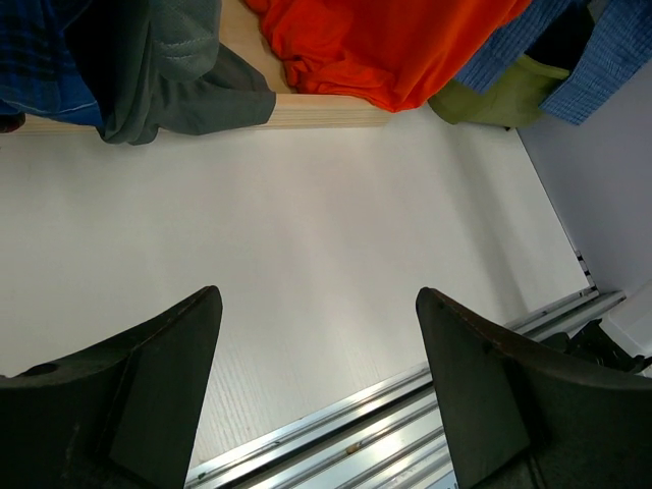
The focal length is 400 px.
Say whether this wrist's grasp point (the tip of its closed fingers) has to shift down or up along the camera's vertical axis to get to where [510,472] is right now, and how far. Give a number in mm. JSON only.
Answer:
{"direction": "down", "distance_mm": 26}

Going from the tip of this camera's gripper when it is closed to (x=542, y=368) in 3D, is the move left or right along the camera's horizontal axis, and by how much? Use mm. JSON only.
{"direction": "right", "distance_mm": 43}

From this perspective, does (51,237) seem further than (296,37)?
No

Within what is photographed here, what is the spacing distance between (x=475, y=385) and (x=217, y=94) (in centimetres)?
41.6

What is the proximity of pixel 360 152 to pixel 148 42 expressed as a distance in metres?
0.354

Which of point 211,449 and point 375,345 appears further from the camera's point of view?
point 375,345

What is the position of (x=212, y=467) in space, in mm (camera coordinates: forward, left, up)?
(366, 107, -203)

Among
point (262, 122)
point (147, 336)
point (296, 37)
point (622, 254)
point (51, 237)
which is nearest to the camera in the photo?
point (147, 336)

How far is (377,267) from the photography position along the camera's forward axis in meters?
0.514

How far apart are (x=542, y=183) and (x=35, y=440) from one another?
0.857 m

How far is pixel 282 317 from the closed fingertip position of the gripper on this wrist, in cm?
29.9

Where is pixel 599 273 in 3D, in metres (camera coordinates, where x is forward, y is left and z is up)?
(0.753, -0.521, -0.048)

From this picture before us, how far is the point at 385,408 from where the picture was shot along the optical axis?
458 millimetres

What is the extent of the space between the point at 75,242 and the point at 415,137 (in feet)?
1.587

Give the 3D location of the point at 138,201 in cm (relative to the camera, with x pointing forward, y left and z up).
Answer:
(41.2, 19.8, 4.9)

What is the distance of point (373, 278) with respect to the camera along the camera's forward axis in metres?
0.505

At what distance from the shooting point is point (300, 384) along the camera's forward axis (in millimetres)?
424

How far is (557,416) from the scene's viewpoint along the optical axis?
0.063 meters

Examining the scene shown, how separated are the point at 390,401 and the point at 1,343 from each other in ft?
1.265

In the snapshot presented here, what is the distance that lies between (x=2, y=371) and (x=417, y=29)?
53.2 centimetres

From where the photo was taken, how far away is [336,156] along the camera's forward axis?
0.543 metres

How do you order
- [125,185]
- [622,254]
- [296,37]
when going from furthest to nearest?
[622,254], [296,37], [125,185]

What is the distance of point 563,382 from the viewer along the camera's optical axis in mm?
63

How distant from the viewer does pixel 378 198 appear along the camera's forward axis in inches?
21.73

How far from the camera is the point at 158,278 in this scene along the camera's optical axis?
397 mm

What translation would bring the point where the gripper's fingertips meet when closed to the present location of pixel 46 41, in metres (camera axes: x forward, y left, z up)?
(0.018, 0.118, 0.107)

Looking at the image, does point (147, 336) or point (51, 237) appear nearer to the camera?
point (147, 336)
